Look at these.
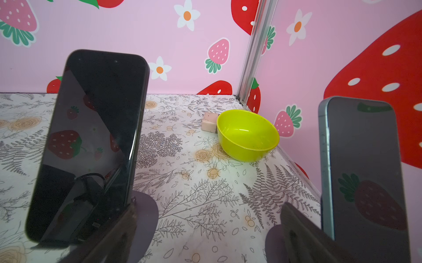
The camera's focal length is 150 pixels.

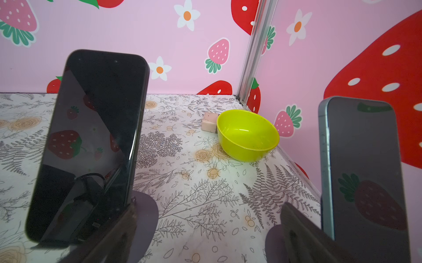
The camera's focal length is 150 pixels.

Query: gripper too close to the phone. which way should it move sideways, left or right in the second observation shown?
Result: right
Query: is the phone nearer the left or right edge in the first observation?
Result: left
